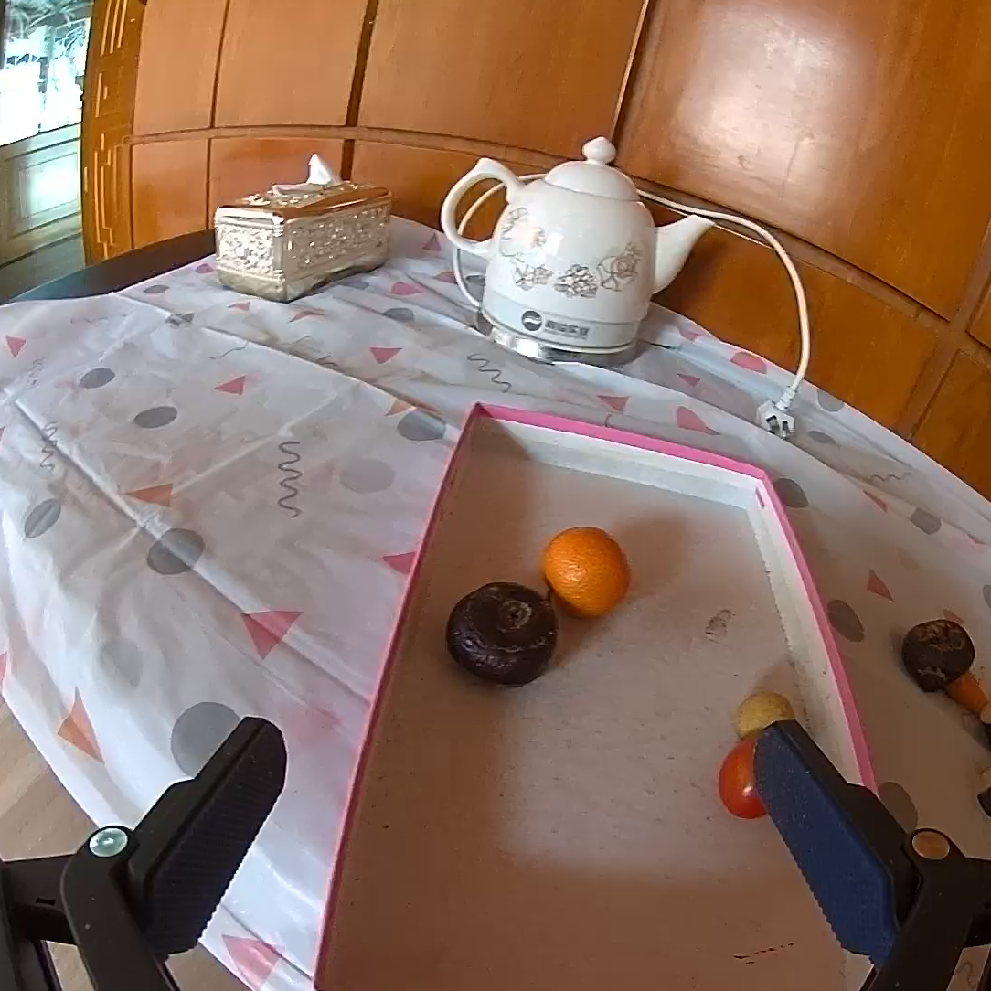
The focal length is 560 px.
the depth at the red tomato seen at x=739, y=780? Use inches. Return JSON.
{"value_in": 7.1}
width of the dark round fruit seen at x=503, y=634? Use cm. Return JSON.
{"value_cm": 4.2}
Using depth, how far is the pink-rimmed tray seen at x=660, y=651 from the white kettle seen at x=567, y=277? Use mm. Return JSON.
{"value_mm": 306}
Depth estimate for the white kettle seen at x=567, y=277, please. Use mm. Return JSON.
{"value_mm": 401}
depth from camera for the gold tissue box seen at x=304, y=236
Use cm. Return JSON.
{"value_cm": 44.5}
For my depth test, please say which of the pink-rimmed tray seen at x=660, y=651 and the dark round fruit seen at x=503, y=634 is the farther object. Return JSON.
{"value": "pink-rimmed tray"}
